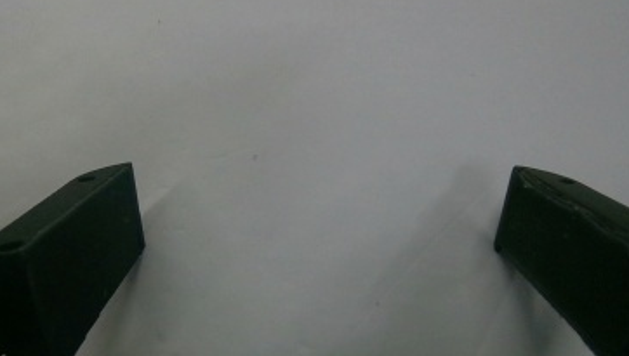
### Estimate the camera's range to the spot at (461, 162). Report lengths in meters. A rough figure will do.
0.11 m.

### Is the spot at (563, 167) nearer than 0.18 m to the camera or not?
Yes.

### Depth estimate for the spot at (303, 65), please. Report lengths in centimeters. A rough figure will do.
12 cm.

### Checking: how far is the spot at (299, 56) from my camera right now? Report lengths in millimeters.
123 mm.

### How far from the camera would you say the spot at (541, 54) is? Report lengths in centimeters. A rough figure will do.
13 cm.

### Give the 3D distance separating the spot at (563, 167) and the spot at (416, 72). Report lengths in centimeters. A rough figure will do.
5 cm.

